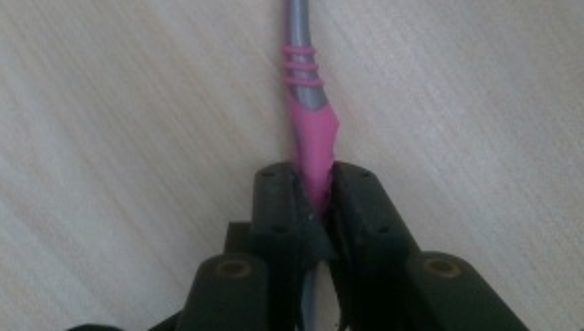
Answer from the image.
[INFO] estimated depth of the spot at pixel column 83, row 81: 10.7 cm.
[INFO] estimated depth of the spot at pixel column 279, row 95: 11.1 cm.
[INFO] estimated depth of the spot at pixel column 348, row 1: 10.9 cm.
[INFO] estimated depth of the spot at pixel column 318, row 215: 8.9 cm.
[INFO] estimated depth of the spot at pixel column 496, row 109: 11.5 cm.
[INFO] estimated depth of the spot at pixel column 251, row 307: 6.1 cm.
[INFO] the spot at pixel column 261, row 103 depth from viewpoint: 11.1 cm.
[INFO] the spot at pixel column 348, row 1 ↔ the spot at pixel column 318, row 215 distance: 5.6 cm.
